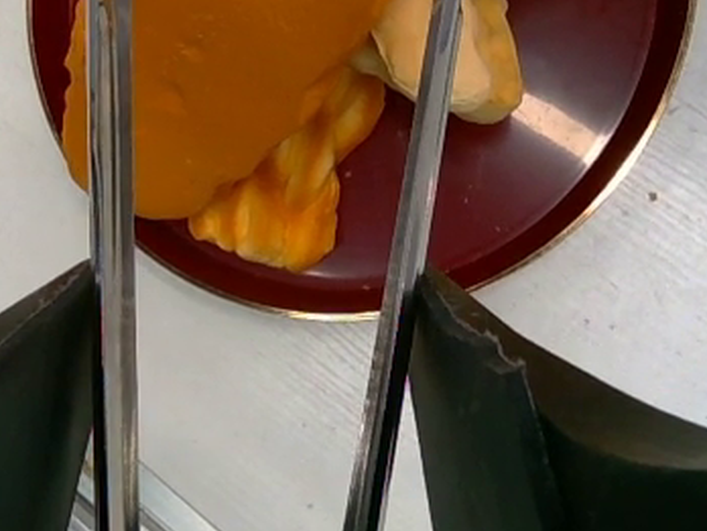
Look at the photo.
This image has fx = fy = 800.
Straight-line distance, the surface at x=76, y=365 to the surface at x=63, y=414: 0.009 metres.
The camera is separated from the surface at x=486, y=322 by 0.113 metres.
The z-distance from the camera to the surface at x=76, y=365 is 0.125 metres.
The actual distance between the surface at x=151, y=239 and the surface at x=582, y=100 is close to 0.206 metres.
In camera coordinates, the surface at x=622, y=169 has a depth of 0.330 metres.
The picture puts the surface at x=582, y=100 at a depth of 0.351 metres.
